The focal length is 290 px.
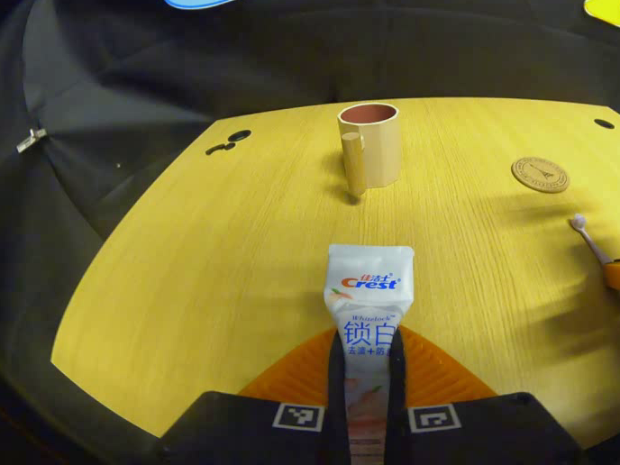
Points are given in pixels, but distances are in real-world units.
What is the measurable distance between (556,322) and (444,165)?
0.29 meters

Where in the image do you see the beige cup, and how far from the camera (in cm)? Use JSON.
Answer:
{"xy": [372, 144], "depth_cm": 31.8}

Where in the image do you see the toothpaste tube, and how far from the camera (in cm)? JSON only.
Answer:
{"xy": [368, 297], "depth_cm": 13.9}

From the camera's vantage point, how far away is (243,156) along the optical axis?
1.676 ft

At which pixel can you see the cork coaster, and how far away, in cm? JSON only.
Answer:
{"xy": [540, 174], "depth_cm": 29.9}

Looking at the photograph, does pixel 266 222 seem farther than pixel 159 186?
No

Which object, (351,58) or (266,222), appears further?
(351,58)

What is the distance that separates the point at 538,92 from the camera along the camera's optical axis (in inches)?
16.92

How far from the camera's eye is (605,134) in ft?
1.04

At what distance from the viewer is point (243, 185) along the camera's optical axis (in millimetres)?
437

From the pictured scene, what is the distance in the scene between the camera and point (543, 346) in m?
0.16

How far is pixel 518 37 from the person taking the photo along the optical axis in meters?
0.33

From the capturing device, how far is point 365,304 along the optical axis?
13.8cm

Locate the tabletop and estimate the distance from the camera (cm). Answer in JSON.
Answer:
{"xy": [201, 279], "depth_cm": 31.0}

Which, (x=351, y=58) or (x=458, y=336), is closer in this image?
(x=458, y=336)

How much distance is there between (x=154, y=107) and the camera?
24.05 inches

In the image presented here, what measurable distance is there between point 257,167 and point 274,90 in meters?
0.27

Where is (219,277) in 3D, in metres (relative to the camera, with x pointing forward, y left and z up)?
(0.308, 0.102, -0.057)

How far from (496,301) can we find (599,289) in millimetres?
118

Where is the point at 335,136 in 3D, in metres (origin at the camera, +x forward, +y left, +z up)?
(0.493, -0.042, 0.196)

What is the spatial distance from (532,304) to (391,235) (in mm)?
164
